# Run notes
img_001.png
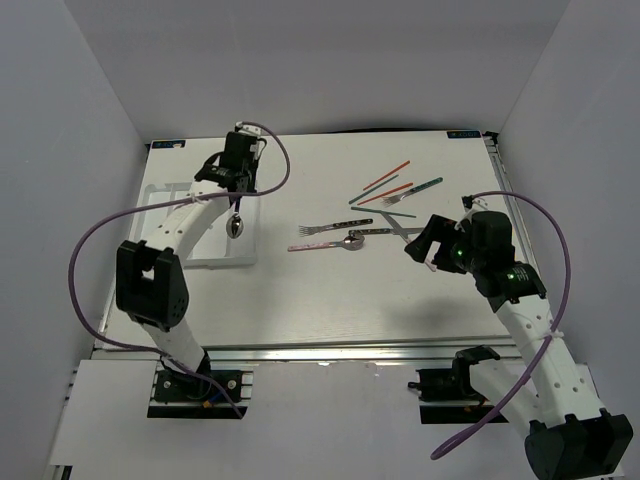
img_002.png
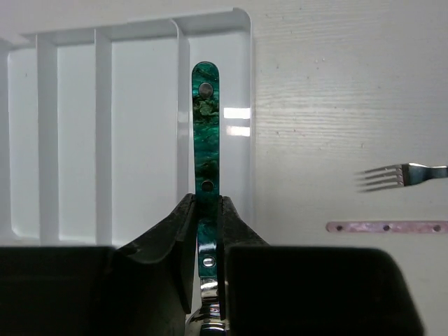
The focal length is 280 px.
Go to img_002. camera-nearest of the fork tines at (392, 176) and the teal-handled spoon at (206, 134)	The teal-handled spoon
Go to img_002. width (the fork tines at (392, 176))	2.3 cm
